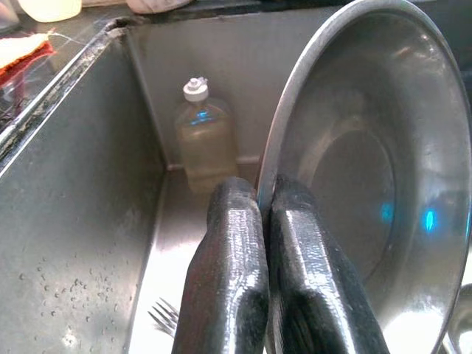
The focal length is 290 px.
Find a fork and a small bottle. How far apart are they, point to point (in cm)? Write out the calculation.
Fork: pixel (166, 321), depth ≈ 31.5 cm
Small bottle: pixel (203, 140), depth ≈ 37.4 cm
Offset across the image ≈ 20.6 cm
Depth offset = 37.4 − 31.5 = 5.9 cm
Distance = √(offset across the image² + depth offset²) = √(20.6² + 5.9²) = 21.4 cm
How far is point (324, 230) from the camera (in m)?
0.067
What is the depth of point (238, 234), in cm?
6.5
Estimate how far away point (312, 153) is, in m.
0.143
